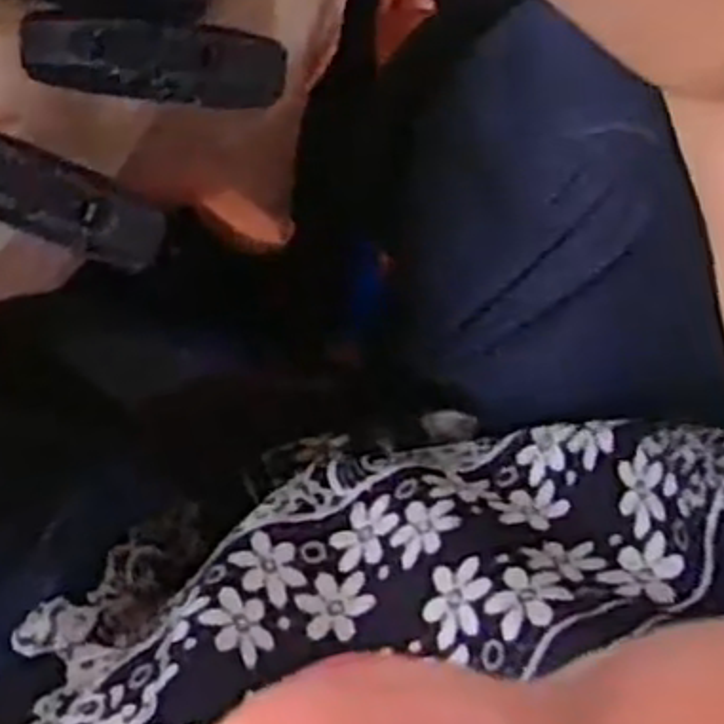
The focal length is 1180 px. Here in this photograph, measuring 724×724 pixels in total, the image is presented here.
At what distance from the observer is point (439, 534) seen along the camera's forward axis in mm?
368

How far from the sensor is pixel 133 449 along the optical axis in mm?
521

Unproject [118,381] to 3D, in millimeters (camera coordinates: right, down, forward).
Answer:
(-109, 8, 525)

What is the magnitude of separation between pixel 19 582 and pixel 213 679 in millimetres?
225

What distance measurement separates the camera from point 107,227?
318 millimetres

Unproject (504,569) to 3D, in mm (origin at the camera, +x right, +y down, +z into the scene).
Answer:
(41, 59, 343)

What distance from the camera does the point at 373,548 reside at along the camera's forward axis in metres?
0.384

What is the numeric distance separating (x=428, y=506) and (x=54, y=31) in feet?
0.607

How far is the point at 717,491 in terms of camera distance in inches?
12.49

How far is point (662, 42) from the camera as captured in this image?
1.150 ft

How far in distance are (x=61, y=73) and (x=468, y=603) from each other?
0.188 m

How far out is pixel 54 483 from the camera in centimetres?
53.1

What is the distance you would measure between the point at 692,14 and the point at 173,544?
0.934 ft

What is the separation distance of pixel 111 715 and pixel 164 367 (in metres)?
0.201

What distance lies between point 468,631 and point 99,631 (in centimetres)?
19.3

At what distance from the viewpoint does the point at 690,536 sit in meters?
0.333

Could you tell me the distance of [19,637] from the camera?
486 mm

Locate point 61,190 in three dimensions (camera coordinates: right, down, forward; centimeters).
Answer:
(-8.1, -4.6, 31.4)
